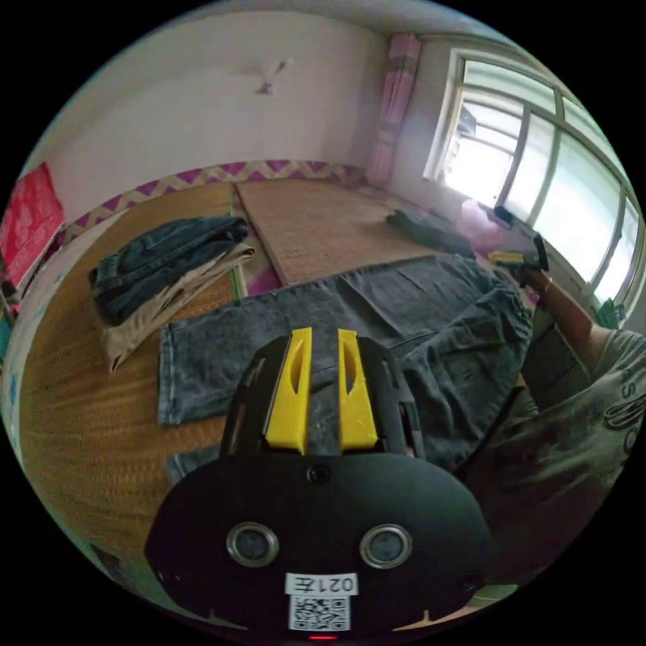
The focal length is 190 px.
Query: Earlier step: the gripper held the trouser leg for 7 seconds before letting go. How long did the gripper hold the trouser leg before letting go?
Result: 7 seconds
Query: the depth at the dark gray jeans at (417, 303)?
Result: 52.9cm
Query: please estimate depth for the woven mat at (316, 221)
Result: 88.5cm
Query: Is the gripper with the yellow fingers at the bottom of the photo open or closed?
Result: It is open, with a gap between its two yellow fingers.
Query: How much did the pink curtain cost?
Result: The photo can't show what the curtain cost, so I can't tell.
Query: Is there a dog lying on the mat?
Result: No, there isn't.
